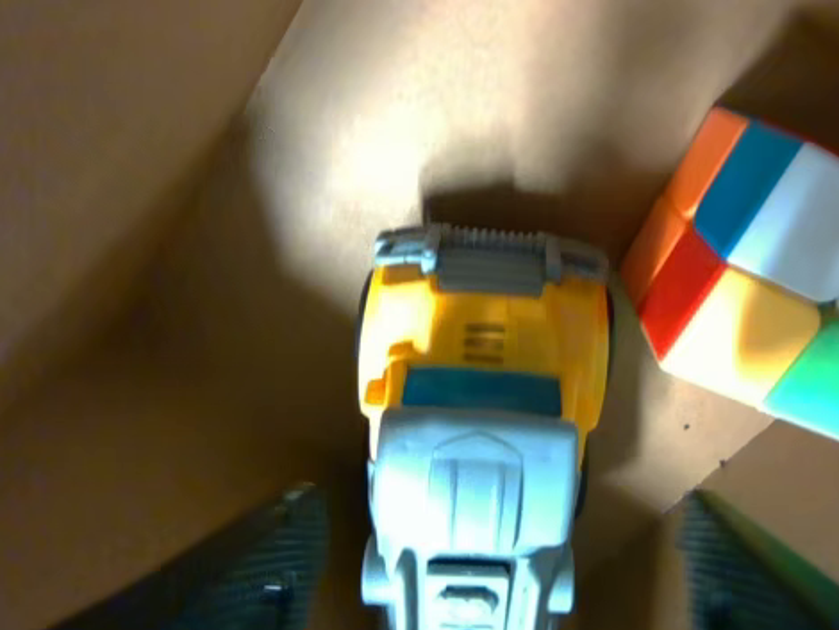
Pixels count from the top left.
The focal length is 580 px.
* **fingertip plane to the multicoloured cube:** 0.03 m
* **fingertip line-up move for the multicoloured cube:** 0.06 m right and 0.03 m up
